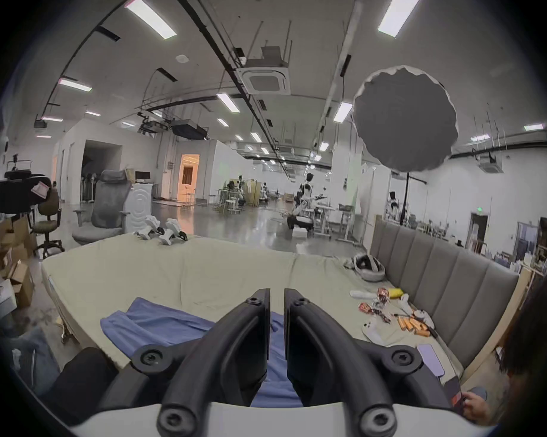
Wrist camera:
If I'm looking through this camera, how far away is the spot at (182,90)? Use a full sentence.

From the lens, the spot at (182,90) is about 511.1 cm away.

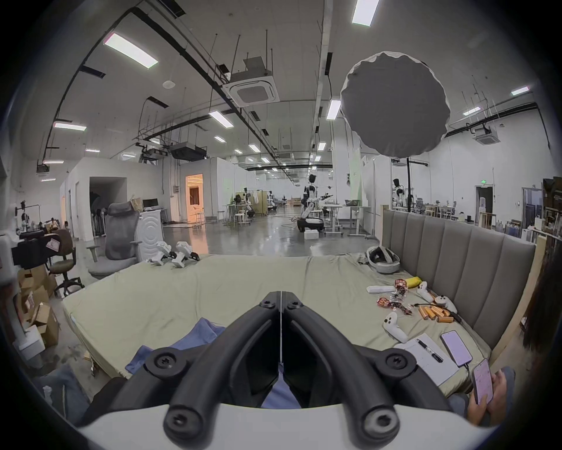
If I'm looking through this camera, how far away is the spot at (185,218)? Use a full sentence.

From the lens, the spot at (185,218) is about 707.0 cm away.

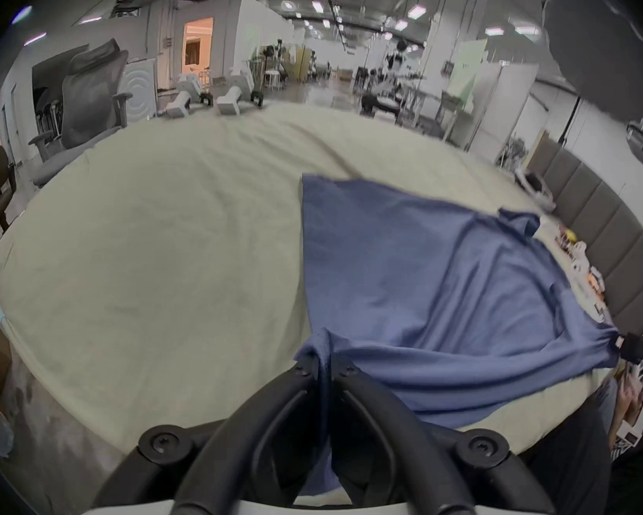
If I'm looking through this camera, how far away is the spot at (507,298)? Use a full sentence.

From the lens, the spot at (507,298) is about 23.7 cm away.

